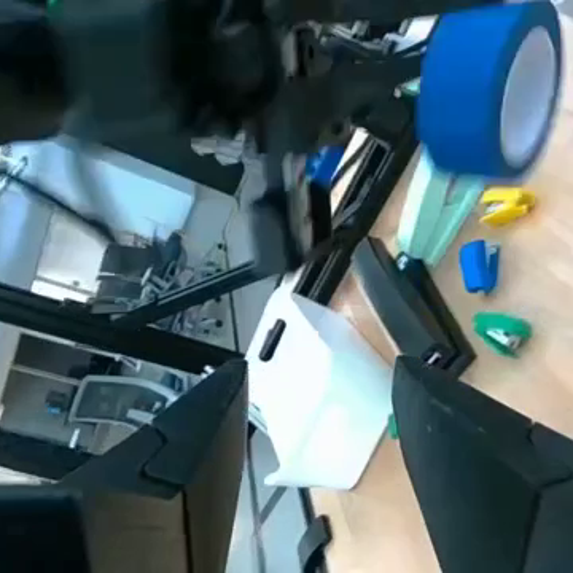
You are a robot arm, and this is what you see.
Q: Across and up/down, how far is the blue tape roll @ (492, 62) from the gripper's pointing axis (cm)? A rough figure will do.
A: 6 cm to the right, 7 cm up.
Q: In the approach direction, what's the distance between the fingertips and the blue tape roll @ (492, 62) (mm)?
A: ~79 mm.
